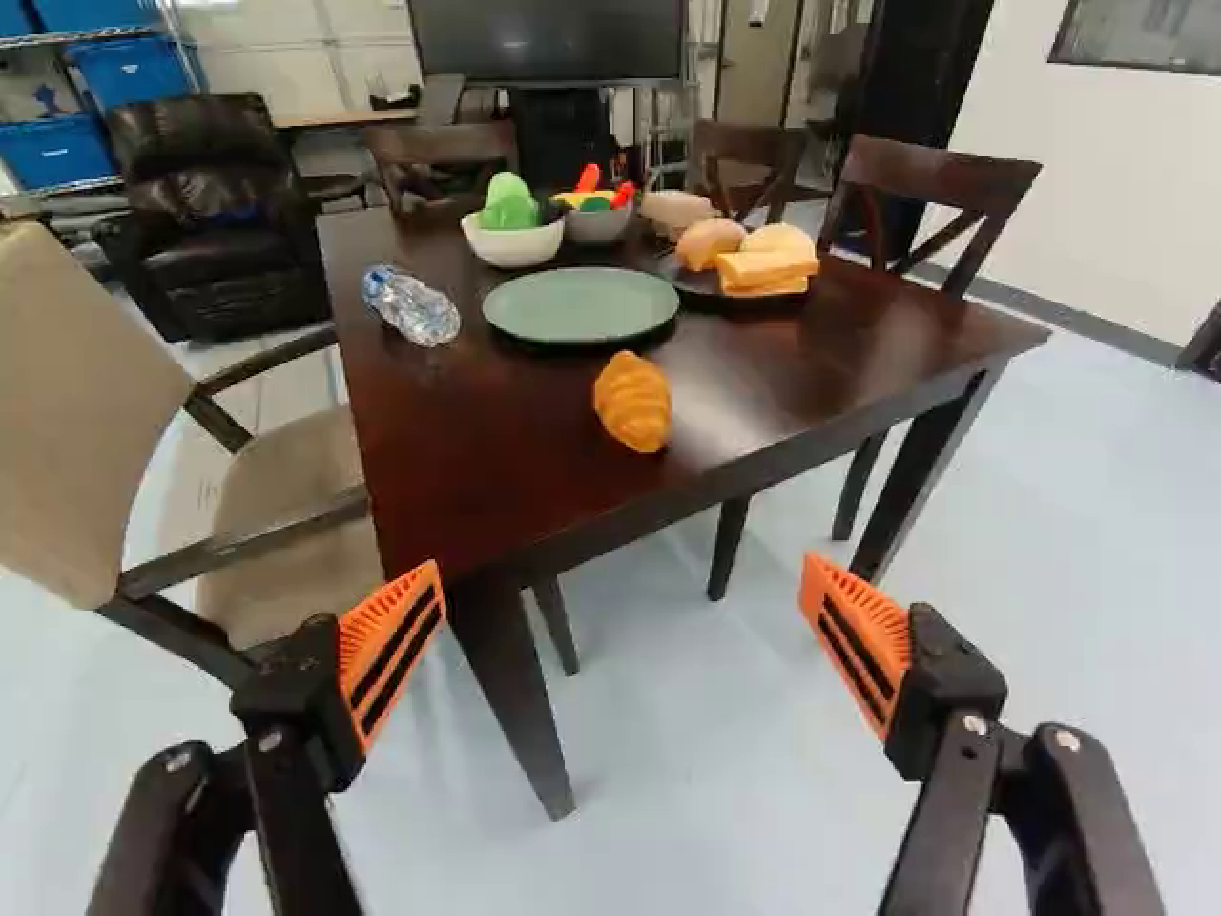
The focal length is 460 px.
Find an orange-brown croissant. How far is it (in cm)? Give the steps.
Pixel: (634, 403)
Opposite edges: (616, 440), (653, 365)
Size in pixels = √((653 − 616)² + (440 − 365)²) = 84 px
Physical size ≈ 7.5 cm
Depth = focal length × physical size ÷ size in pixels = 460 × 7.5 ÷ 84 = 41.1 cm
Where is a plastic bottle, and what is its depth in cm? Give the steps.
Pixel: (411, 306)
Opposite edges: (396, 329), (422, 283)
Size in pixels = √((422 − 396)² + (329 − 283)²) = 53 px
Physical size ≈ 6.3 cm
Depth = focal length × physical size ÷ size in pixels = 460 × 6.3 ÷ 53 = 54.7 cm
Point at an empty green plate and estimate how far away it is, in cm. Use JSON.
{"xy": [582, 306], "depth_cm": 61.0}
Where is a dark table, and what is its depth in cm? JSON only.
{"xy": [447, 460], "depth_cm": 37.6}
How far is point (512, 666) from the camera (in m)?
0.410
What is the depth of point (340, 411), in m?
0.882
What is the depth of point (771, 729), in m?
0.856
